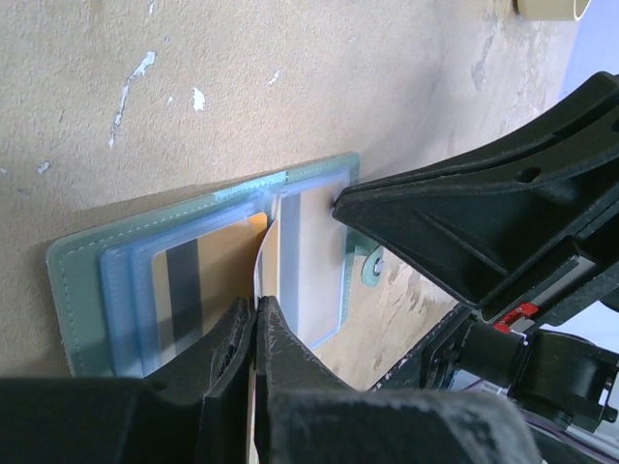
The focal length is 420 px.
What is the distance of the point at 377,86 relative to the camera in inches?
8.68

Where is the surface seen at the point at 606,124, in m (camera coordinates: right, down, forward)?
(0.107, -0.039, 0.157)

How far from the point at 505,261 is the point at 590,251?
0.03 meters

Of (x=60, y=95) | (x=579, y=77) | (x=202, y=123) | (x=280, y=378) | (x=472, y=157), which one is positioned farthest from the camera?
(x=579, y=77)

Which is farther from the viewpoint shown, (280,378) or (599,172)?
(599,172)

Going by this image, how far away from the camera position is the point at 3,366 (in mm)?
108

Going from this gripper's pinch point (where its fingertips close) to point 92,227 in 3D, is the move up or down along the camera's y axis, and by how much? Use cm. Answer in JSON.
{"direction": "up", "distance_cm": 2.8}

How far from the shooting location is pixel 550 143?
0.576ft

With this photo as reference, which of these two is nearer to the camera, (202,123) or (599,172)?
(202,123)

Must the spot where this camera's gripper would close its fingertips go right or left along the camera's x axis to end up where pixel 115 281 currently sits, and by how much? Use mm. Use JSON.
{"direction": "left", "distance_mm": 41}

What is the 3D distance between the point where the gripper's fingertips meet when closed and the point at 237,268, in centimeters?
2.4

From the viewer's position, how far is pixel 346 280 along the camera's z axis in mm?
248

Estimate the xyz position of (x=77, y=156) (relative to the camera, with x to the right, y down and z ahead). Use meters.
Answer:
(-0.064, -0.021, 0.109)

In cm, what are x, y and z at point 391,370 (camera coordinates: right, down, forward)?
(7.1, 12.3, 37.1)

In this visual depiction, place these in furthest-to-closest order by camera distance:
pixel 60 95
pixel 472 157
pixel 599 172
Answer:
pixel 472 157 > pixel 599 172 > pixel 60 95

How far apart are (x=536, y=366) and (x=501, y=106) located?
25.7cm

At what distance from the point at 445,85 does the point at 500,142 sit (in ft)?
0.38

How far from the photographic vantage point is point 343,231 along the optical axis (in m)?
0.23

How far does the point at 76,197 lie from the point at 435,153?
25.5cm

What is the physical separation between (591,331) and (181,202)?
75.4 centimetres

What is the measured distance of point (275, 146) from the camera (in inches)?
6.74

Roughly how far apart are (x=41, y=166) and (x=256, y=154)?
0.262ft

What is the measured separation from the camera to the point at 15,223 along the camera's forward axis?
0.332 ft

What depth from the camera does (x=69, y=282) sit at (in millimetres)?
111

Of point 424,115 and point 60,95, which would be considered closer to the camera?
point 60,95

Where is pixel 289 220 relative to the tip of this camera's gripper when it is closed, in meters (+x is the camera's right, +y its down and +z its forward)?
(0.010, -0.031, 0.039)

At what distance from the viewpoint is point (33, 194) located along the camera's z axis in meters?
0.10
